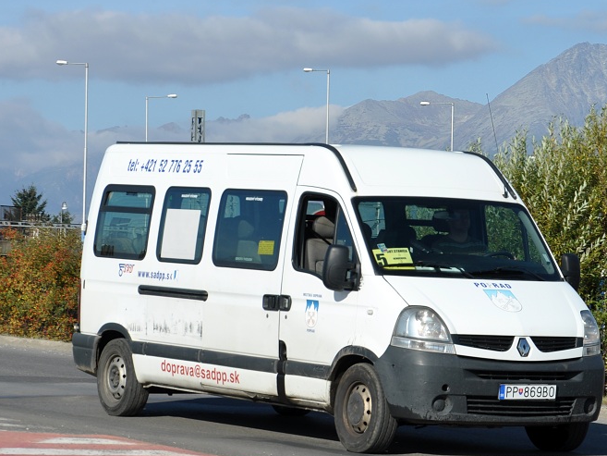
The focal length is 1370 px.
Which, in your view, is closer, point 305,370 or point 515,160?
point 305,370

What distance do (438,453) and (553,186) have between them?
8.35 metres

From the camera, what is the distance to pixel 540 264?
36.7 feet

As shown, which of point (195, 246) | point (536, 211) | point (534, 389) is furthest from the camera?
point (536, 211)

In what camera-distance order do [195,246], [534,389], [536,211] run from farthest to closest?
1. [536,211]
2. [195,246]
3. [534,389]

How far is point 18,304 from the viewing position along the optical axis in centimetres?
2721

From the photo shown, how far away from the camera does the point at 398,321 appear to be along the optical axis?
10223mm

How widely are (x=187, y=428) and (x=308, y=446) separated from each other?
5.16ft

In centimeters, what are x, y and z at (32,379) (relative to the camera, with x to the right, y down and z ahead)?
(-340, 190, 1726)

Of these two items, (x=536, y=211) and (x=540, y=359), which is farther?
(x=536, y=211)

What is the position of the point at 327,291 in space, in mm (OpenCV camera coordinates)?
(193, 511, 10947)

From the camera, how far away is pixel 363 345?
10.5 meters

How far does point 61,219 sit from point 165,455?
233 ft

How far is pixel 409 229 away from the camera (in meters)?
11.0

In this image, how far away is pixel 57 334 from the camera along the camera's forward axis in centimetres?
2642

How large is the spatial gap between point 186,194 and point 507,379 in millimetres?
3907

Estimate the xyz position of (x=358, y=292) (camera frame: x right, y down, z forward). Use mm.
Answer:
(432, 504, 10634)

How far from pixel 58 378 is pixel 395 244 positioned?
8013 mm

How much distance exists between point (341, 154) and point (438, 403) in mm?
2430

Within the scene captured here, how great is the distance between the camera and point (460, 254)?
430 inches

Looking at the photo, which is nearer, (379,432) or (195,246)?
(379,432)

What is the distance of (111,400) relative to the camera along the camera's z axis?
13167mm

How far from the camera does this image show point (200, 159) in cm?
1265
